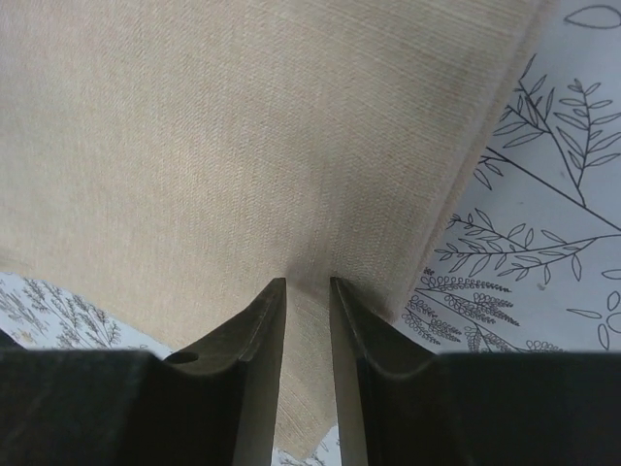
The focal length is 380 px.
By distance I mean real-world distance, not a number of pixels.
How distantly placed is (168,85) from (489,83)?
108 millimetres

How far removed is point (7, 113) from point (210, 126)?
0.117 m

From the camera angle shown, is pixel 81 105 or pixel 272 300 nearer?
pixel 272 300

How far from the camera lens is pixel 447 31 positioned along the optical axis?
98 millimetres

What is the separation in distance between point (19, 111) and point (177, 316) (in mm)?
122

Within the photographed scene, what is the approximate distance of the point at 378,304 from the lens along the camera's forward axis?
14.6cm

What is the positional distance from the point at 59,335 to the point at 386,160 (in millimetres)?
272

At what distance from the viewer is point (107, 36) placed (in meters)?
0.139

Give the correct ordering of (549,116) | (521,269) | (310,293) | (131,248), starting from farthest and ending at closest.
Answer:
(131,248)
(310,293)
(521,269)
(549,116)

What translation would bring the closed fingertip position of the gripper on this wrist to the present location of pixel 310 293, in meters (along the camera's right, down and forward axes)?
(0.001, 0.004, 0.007)

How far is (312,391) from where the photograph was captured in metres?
0.187

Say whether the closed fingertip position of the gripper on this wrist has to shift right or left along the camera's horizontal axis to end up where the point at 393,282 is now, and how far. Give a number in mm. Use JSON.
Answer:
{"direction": "right", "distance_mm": 31}

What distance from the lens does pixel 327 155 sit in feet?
0.414

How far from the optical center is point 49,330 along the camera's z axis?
275mm

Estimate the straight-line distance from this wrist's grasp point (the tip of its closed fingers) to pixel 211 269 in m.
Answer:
0.050

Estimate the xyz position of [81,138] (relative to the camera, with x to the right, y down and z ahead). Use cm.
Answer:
(-10.2, -4.4, 16.8)

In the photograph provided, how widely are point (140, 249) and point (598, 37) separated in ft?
0.618

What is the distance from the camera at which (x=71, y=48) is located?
14.8cm

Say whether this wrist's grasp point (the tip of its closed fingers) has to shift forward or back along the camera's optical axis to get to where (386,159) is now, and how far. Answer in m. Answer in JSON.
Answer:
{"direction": "back", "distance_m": 0.030}

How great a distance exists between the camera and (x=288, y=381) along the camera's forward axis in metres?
0.189

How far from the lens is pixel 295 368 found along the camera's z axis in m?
0.183

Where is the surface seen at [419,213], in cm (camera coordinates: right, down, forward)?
(3.5, -0.8, 12.3)

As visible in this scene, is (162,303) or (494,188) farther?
(162,303)

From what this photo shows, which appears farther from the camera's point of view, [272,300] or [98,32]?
[98,32]

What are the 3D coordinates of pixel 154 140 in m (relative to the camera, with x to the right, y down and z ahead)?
(-0.063, -0.039, 0.152)

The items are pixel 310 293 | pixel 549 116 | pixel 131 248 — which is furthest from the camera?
pixel 131 248

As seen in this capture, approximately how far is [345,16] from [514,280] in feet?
0.317
